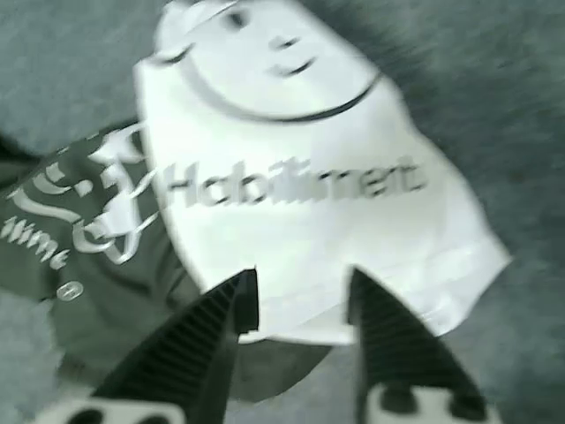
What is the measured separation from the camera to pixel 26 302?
32.1cm

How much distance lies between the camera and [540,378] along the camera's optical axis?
25.0cm

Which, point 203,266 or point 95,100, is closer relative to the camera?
point 203,266

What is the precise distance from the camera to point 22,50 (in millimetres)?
313

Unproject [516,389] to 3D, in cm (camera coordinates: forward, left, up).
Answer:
(25.3, -14.9, -11.2)

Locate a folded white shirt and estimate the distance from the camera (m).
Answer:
[300, 185], 0.176 m

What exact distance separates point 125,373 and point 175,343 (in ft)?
0.044

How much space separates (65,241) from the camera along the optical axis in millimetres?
278

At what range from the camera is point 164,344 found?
0.095m

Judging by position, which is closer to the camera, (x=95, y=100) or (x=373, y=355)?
(x=373, y=355)

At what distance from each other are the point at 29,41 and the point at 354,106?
0.278 meters

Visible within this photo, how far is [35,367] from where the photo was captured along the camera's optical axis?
0.322m

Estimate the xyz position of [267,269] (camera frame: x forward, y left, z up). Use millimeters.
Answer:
(182, 6, -26)

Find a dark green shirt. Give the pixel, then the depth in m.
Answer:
[80,266], 0.255 m

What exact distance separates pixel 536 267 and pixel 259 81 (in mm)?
206

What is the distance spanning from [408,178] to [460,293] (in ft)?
0.319

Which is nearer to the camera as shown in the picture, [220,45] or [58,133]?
[220,45]

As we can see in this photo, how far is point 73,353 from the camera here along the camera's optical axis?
28.6 centimetres

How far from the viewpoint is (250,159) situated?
0.571ft
